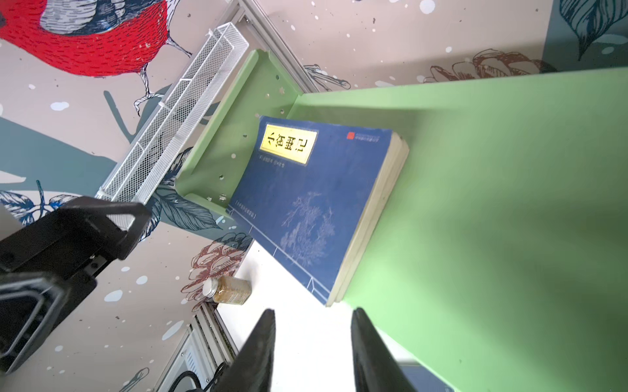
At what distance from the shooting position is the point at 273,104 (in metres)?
0.31

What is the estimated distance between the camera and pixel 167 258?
1.977 feet

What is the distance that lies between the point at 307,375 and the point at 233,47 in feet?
2.25

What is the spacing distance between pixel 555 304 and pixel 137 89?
671 millimetres

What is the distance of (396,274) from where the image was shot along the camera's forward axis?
0.507 feet

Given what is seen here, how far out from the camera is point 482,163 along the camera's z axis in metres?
0.15

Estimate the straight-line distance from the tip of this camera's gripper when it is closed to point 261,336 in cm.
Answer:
2.5

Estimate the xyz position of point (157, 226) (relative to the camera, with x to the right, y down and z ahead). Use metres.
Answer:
(-0.400, 0.083, 0.566)

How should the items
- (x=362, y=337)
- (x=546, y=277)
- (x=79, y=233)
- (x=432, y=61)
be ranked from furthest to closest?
1. (x=432, y=61)
2. (x=79, y=233)
3. (x=546, y=277)
4. (x=362, y=337)

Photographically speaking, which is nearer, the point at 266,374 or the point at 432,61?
the point at 266,374

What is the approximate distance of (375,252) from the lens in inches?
6.66

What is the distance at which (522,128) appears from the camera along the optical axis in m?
0.15

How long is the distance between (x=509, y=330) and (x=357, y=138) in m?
0.14

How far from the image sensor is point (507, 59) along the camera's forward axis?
1.197 feet

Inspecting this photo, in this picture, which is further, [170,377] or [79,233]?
[170,377]

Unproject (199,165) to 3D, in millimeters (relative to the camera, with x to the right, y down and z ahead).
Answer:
(-133, -29, 258)

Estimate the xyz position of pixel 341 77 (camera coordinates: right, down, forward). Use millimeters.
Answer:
(82, -304, 623)

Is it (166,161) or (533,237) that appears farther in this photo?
(166,161)

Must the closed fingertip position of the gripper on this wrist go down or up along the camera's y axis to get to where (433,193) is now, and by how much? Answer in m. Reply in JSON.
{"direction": "up", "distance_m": 0.050}

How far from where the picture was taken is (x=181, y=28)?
49.3 centimetres

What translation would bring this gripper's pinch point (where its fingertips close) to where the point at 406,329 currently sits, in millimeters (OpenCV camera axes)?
(60, 30, 44)

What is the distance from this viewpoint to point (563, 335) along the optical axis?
0.10 meters

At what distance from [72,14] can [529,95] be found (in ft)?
2.19

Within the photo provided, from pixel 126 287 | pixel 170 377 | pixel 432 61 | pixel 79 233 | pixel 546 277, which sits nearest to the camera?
pixel 546 277

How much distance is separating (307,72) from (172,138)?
424 millimetres

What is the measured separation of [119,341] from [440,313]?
797 mm

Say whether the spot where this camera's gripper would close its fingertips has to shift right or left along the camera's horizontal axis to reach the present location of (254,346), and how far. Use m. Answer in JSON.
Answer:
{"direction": "left", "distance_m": 0.018}
